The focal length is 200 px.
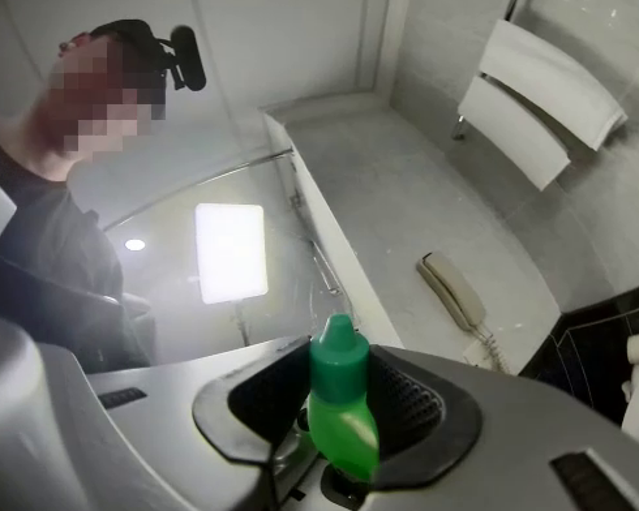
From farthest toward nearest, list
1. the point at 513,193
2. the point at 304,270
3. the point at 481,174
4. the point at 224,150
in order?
the point at 304,270, the point at 224,150, the point at 481,174, the point at 513,193

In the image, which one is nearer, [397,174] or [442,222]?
[442,222]

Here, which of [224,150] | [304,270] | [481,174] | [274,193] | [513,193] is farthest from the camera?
[274,193]

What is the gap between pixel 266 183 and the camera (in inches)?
43.68

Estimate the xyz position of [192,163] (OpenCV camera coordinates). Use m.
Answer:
(-0.626, -0.429, 0.819)

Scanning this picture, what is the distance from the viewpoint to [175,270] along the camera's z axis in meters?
1.295

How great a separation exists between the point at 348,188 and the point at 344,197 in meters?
0.042

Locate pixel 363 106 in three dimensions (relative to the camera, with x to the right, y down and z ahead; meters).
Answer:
(0.207, -0.750, 0.813)

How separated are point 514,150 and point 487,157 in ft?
0.565

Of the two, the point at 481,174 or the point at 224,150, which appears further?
the point at 224,150

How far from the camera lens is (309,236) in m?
1.148

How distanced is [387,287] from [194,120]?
3.159ft

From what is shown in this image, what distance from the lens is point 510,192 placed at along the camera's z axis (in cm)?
46.5

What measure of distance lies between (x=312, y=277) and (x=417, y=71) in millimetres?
1110

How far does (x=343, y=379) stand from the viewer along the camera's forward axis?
8.6 cm

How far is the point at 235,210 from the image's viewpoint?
798 millimetres

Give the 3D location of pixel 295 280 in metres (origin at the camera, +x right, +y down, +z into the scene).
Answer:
(-0.130, 0.137, 1.060)

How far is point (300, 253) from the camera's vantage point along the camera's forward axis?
1.120 metres

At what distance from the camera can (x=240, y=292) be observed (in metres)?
0.801

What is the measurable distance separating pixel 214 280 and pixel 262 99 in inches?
30.83

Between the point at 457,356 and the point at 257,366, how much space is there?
52.9cm

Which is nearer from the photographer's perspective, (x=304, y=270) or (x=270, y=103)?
(x=270, y=103)

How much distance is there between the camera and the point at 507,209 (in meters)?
0.499
